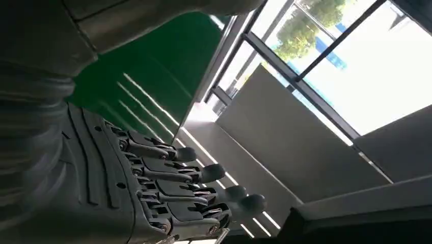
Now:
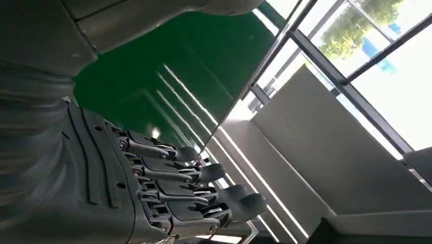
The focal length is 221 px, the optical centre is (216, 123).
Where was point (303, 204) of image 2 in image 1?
[272, 197]
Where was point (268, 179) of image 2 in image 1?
[238, 177]
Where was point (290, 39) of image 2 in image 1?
[244, 41]
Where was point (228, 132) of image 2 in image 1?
[193, 134]
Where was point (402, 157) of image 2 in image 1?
[352, 143]
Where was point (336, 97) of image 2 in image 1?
[292, 93]
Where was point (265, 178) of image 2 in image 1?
[234, 176]
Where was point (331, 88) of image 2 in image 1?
[287, 85]
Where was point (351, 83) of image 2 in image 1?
[303, 79]
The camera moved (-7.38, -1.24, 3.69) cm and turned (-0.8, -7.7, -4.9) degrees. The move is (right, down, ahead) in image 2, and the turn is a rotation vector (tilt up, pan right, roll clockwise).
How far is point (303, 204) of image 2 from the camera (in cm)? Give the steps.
Match in image 1: (272, 197)
Lens distortion: small
Corrected for the turn = (272, 197) rotated by (0.8, 7.7, 4.9) degrees = (298, 203)
Shift in x = 298 − 303 = -5 px, too small to triangulate
Depth ≈ 354.3 cm
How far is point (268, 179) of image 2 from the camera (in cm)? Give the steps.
Match in image 1: (238, 177)
Lens distortion: small
Corrected for the turn = (238, 177) rotated by (0.8, 7.7, 4.9) degrees = (264, 178)
Shift in x = 264 − 268 = -4 px, too small to triangulate
Depth ≈ 358.5 cm
